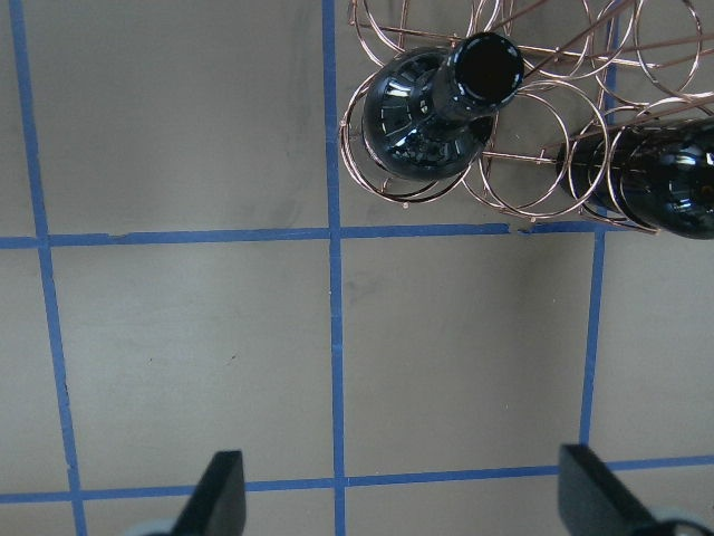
* **shift to point the gripper at the bottle located at <432, 101> (cm):** right: 2; up: 13
* **TCP to the bottle located at <432, 101> along tool axis (cm):** 8
